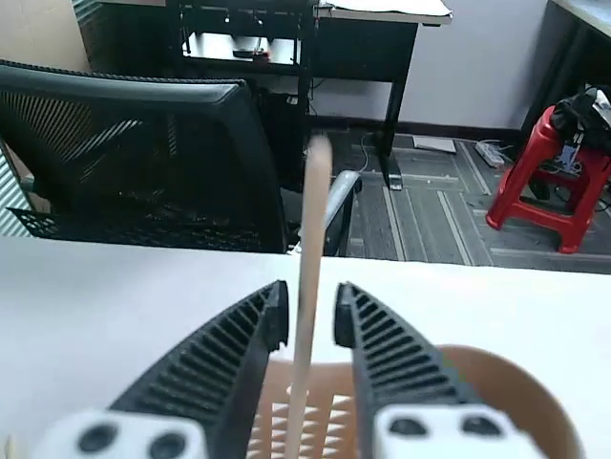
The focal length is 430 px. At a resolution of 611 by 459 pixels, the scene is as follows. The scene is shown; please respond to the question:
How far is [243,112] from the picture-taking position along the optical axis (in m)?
0.387

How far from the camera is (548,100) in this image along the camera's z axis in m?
1.921

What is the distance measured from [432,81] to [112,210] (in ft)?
5.936

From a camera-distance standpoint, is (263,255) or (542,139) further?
(542,139)

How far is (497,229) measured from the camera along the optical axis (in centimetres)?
176.5

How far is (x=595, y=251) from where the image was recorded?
5.614 feet

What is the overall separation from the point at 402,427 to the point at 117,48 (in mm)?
1849

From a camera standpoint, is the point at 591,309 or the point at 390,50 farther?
the point at 390,50

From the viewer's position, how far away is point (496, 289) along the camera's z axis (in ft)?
1.525

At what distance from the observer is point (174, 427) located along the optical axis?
73 millimetres

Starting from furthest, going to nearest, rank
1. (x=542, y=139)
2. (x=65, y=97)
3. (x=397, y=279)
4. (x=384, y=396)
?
(x=542, y=139) → (x=397, y=279) → (x=65, y=97) → (x=384, y=396)

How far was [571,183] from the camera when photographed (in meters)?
1.794

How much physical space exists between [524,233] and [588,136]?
18.40 inches

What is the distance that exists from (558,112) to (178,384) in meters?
1.719

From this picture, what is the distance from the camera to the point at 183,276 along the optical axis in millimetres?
445

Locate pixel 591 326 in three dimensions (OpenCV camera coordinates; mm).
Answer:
(279, 97, 434)

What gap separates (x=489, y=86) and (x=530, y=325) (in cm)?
193.2

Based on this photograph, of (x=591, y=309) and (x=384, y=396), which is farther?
(x=591, y=309)

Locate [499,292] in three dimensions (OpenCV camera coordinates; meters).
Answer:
(0.198, 0.067, 0.461)

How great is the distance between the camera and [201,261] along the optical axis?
0.463m

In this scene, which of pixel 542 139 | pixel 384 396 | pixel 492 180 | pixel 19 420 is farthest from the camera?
pixel 492 180

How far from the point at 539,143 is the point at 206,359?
1.704 metres

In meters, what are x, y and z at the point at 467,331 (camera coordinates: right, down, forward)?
(0.149, 0.098, 0.419)
